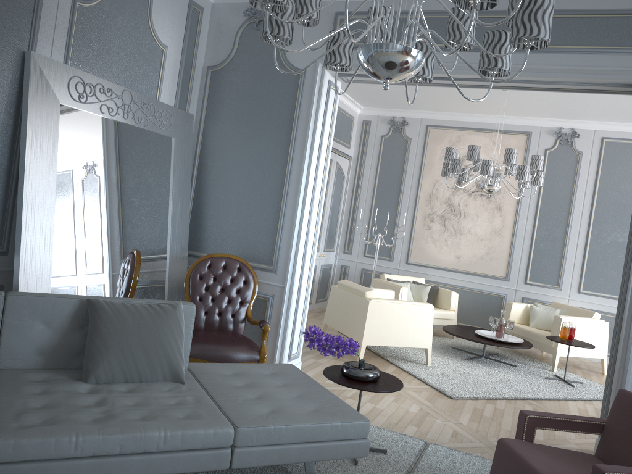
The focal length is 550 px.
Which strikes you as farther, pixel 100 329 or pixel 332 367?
pixel 332 367

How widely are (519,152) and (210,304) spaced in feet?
15.3

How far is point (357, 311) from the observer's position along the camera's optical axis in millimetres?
4774

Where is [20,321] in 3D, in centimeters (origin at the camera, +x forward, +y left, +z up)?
(226, 122, -39)

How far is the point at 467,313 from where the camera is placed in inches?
270

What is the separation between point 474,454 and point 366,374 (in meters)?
0.87

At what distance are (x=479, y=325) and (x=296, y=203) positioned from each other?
3945mm

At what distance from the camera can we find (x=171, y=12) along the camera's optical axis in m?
3.74

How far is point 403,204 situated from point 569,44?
412 cm

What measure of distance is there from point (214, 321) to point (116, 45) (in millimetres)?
1841

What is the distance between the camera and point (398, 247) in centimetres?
723

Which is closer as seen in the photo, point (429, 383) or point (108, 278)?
point (108, 278)

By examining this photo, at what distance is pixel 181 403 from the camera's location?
2.16m

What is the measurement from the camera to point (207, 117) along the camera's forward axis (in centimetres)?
412

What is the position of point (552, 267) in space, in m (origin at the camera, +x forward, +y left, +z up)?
(6.52, -2.82, -0.48)

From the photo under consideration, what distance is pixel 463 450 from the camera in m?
3.06

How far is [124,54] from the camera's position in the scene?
340 cm

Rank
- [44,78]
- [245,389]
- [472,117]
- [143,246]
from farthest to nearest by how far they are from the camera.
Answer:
[472,117], [143,246], [44,78], [245,389]

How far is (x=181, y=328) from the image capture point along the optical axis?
8.06 ft

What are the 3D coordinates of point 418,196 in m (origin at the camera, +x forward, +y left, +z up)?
(7.15, -1.34, 0.40)

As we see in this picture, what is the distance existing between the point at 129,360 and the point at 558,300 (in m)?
5.58

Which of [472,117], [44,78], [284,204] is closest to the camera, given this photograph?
[44,78]

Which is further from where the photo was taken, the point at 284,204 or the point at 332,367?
the point at 284,204
